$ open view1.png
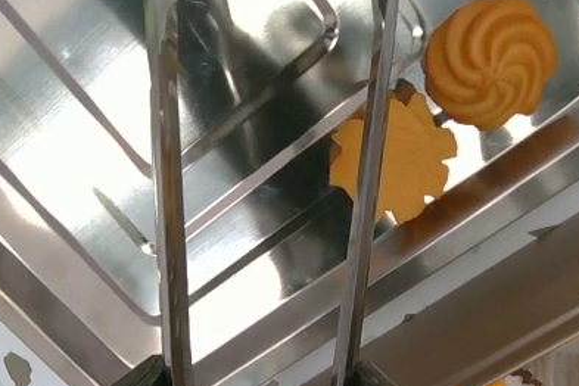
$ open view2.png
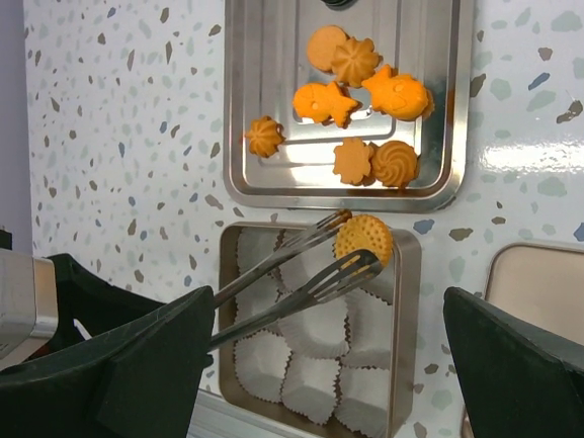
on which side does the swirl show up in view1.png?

Right.

